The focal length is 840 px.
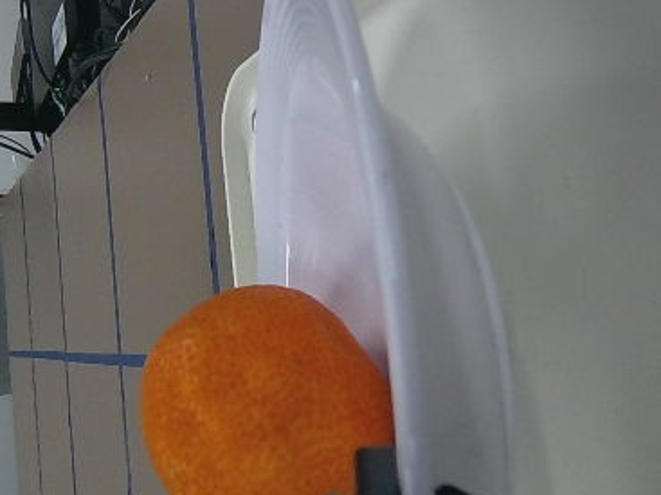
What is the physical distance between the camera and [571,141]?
8.76 inches

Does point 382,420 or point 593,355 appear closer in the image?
point 382,420

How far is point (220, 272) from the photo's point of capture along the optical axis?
47.4 cm

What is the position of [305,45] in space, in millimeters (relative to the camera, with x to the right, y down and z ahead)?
(-8, -66, 271)

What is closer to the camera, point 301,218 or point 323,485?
point 323,485

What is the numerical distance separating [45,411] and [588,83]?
927mm

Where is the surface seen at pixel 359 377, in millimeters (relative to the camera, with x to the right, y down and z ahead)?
(7, 31, 200)

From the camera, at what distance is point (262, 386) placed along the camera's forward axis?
7.67 inches

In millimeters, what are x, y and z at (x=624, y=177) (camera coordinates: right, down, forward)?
(74, -18, 208)

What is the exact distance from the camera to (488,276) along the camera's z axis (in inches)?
9.50

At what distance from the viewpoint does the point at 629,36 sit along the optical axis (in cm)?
20.3

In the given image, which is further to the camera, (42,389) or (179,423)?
(42,389)

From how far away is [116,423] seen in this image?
2.328 ft

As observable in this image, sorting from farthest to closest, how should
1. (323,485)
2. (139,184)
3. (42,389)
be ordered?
1. (42,389)
2. (139,184)
3. (323,485)

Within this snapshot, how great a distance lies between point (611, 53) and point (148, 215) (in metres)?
0.432

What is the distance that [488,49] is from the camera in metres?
0.250

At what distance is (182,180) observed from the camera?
523 mm

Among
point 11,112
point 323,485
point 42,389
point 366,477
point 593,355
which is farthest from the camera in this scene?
point 11,112

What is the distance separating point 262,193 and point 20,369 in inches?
38.39

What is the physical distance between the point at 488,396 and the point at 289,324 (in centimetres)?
5.9

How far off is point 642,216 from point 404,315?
78 millimetres

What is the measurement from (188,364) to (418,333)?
57 millimetres

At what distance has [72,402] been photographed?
871 millimetres
